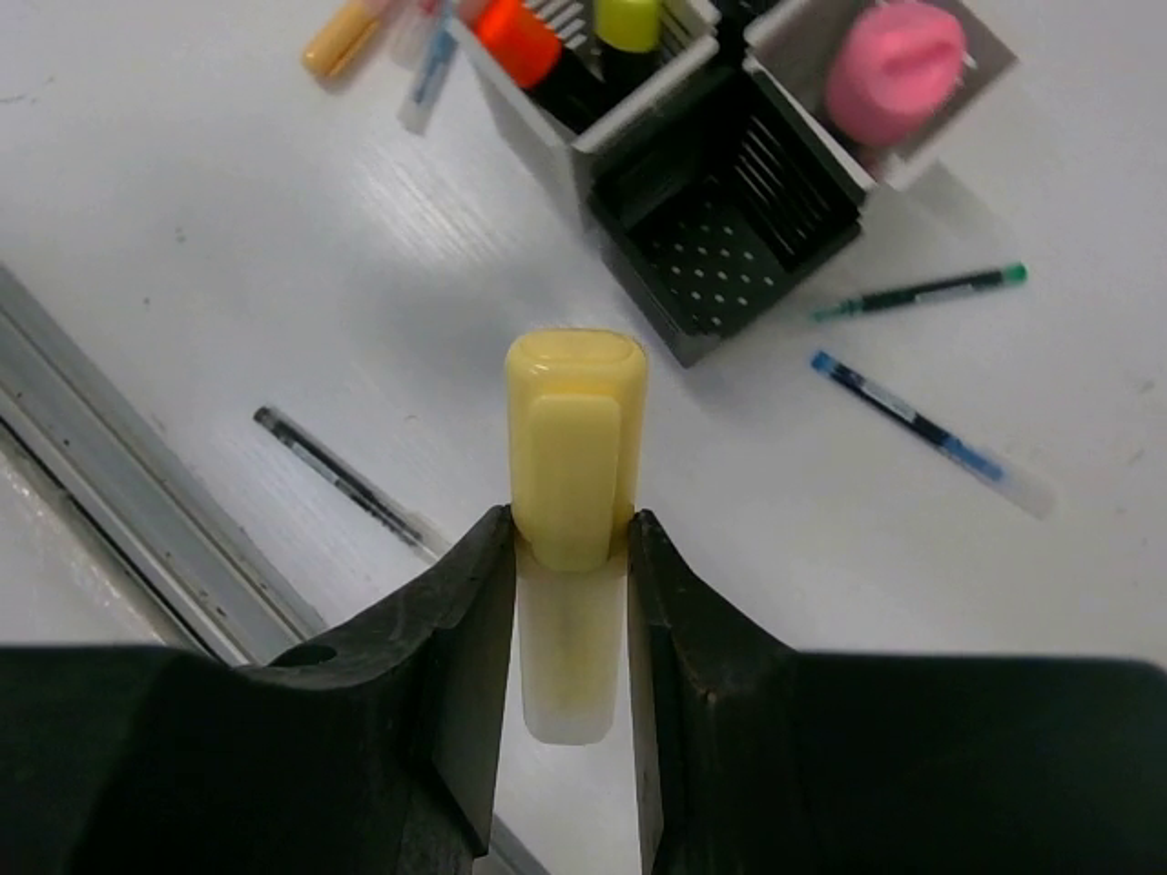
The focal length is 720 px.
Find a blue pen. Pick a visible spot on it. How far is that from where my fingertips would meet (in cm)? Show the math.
Where the fingertips would meet: at (571, 524), depth ≈ 14.9 cm
Blue pen: at (1018, 487), depth ≈ 36.7 cm
Ahead = object depth − fingertip depth = 36.7 − 14.9 = 21.8 cm
Right of the fingertips ≈ 22.2 cm
Down from the fingertips ≈ 1.0 cm
Total distance = √(ahead² + right² + down²) = √(21.8² + 22.2² + 1.0²) = 31.1 cm
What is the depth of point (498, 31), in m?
0.293
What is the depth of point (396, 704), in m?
0.061
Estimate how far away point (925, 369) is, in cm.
37.2
